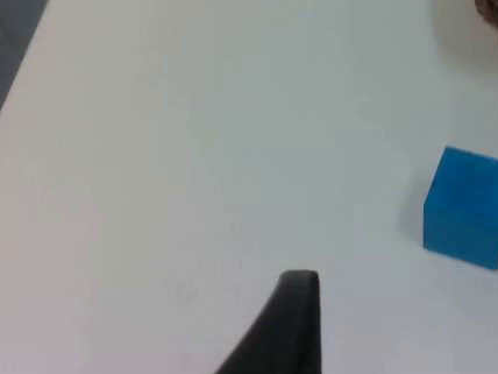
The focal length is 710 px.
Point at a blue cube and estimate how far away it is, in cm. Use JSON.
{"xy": [471, 206], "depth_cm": 42.1}
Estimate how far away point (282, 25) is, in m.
0.612
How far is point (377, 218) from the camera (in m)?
0.477
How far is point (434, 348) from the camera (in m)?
0.416
